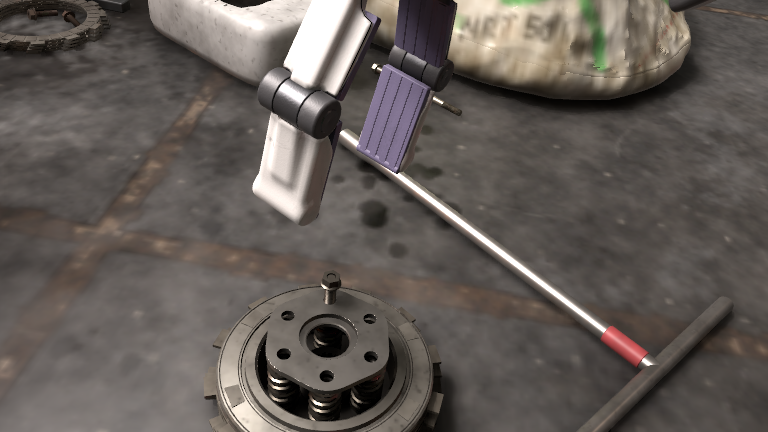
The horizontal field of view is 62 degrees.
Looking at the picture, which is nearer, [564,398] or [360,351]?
[360,351]

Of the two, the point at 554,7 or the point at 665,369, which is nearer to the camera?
the point at 665,369

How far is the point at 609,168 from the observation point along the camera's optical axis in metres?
0.534

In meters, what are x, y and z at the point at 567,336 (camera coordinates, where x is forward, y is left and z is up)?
(0.386, -0.110, -0.073)

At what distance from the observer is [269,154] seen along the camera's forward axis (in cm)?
23.3

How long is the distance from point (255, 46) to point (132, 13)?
0.697 feet

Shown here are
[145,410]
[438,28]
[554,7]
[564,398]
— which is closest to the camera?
[438,28]

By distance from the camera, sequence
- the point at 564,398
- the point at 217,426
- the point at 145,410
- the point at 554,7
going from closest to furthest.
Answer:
the point at 217,426
the point at 145,410
the point at 564,398
the point at 554,7

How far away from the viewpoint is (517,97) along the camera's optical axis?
614 millimetres

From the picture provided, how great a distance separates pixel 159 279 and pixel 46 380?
8.5 centimetres

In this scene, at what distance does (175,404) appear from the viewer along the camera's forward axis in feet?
1.068

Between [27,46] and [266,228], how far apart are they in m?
0.331

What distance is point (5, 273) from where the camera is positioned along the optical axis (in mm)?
382

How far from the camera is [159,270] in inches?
15.58

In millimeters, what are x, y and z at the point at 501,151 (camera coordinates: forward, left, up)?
(538, -98, 54)

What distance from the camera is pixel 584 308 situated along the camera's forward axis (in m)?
0.391

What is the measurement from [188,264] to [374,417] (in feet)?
0.555

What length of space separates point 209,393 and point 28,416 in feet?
0.296

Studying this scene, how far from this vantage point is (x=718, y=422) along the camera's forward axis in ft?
1.145

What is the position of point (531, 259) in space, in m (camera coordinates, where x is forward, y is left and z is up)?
(0.437, -0.100, -0.030)

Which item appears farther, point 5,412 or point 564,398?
point 564,398

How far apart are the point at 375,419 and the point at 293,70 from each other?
0.555 ft

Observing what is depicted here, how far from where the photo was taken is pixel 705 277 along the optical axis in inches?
17.32
